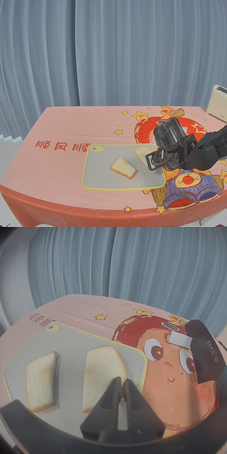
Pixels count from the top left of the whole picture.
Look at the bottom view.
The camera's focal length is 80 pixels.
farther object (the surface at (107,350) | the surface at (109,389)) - The surface at (107,350)
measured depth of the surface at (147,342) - 147 millimetres
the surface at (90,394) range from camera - 76 millimetres
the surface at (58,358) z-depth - 111 millimetres
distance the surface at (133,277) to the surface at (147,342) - 784 millimetres
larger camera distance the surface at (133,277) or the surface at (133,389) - The surface at (133,277)
